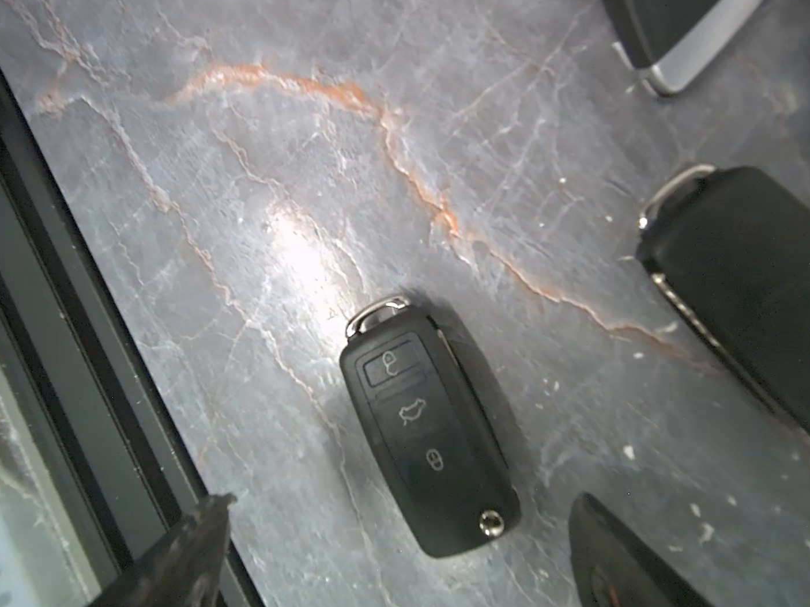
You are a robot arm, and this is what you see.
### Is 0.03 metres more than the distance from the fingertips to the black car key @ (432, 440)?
yes

